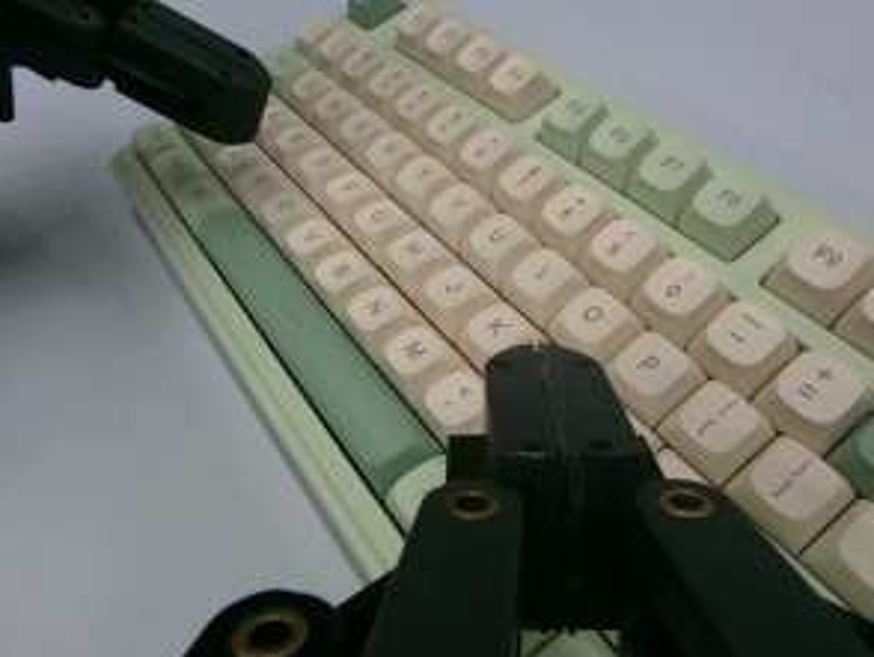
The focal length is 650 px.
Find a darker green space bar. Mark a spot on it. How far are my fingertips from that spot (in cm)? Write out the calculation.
Where the fingertips would meet: at (531, 394), depth ≈ 11.2 cm
Darker green space bar: at (379, 429), depth ≈ 14.9 cm
Forward = object depth − fingertip depth = 14.9 − 11.2 = 3.7 cm
Right of the fingertips ≈ -3.2 cm
Down from the fingertips ≈ 1.0 cm
Straight-line distance = √(forward² + right² + down²) = √(3.7² + (-3.2)² + 1.0²) = 5.0 cm
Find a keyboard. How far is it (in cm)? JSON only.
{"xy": [462, 212], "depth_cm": 18.1}
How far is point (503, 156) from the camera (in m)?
0.19
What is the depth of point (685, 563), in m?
0.06
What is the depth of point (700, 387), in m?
0.14
